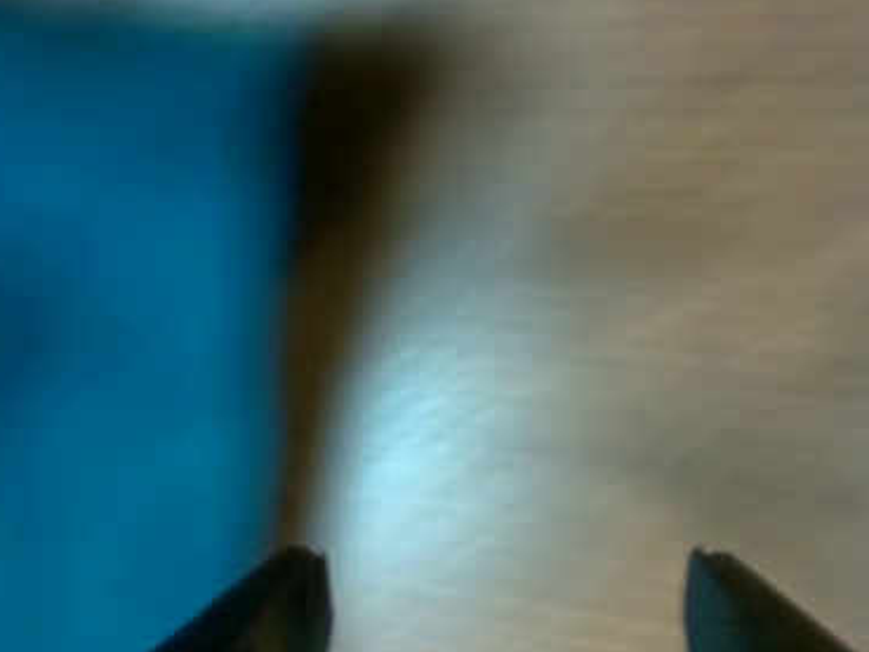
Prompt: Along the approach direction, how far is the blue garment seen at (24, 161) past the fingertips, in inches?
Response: 2.2 inches

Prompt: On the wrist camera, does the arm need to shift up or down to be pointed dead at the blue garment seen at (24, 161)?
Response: Up

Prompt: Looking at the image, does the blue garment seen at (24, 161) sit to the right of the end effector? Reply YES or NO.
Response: NO

